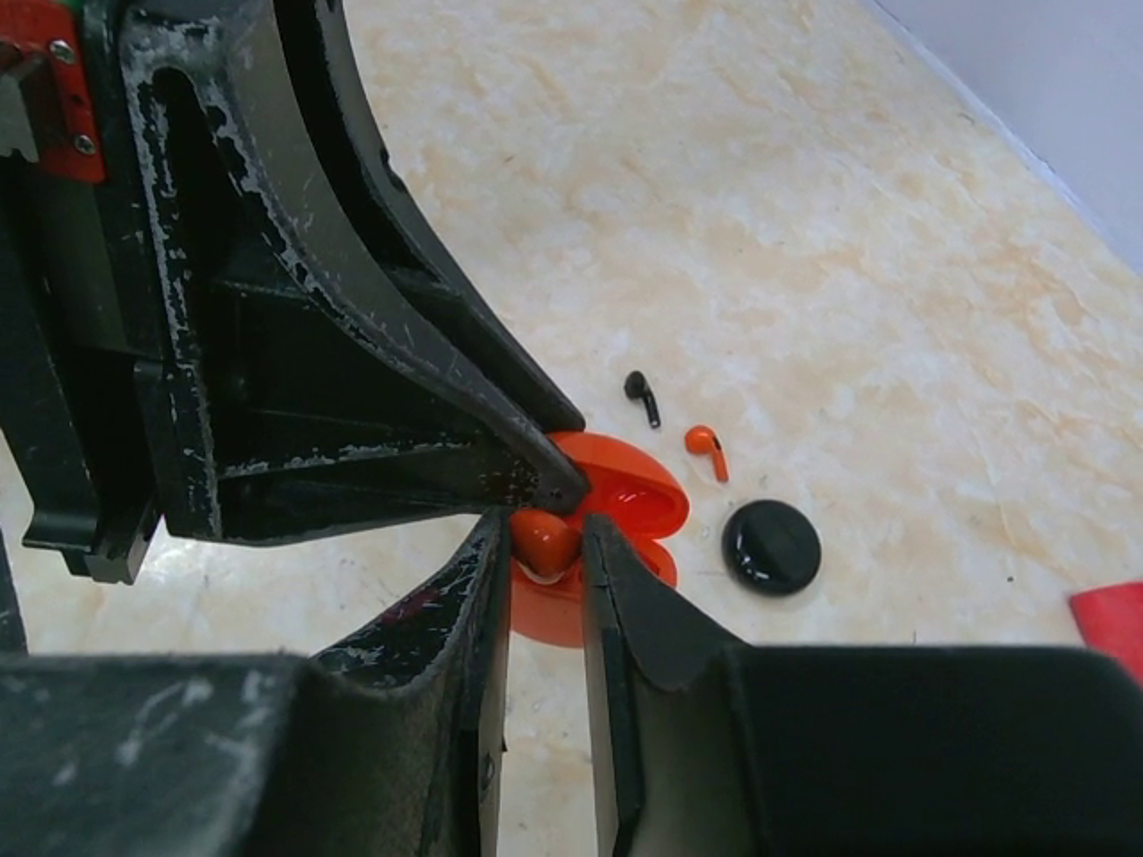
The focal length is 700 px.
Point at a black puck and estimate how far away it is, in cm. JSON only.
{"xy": [772, 549], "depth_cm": 33.6}
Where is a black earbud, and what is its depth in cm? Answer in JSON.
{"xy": [636, 388], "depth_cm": 37.9}
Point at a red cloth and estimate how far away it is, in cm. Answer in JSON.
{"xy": [1109, 615], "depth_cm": 35.9}
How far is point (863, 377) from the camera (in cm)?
41.8
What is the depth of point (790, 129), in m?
0.517
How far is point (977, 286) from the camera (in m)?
0.471
